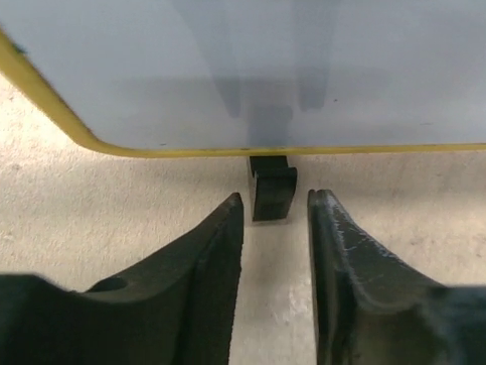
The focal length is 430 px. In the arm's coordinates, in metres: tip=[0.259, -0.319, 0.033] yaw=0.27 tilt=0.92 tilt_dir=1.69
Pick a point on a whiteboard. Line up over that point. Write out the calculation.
Whiteboard: at (234, 14)
Going straight down, the gripper lands at: (282, 197)
Error right in the image ≈ -0.021 m
Error up in the image ≈ 0.037 m
Image right, in the arm's axes = (cos(yaw), sin(yaw)) = (cos(0.27), sin(0.27)) = (0.964, 0.267)
Image up, in the arm's axes = (-sin(yaw), cos(yaw)) = (-0.267, 0.964)
Move = error right · image right + error up · image up = -0.021 · (0.964, 0.267) + 0.037 · (-0.267, 0.964) = (-0.030, 0.030) m
Target = tip + move = (0.259, -0.319) + (-0.030, 0.030) = (0.229, -0.289) m
Distance to move = √((-0.030)² + 0.030²) = 0.042 m
Already lined up (within 0.02 m)? 0.042 ≥ 0.02, so no
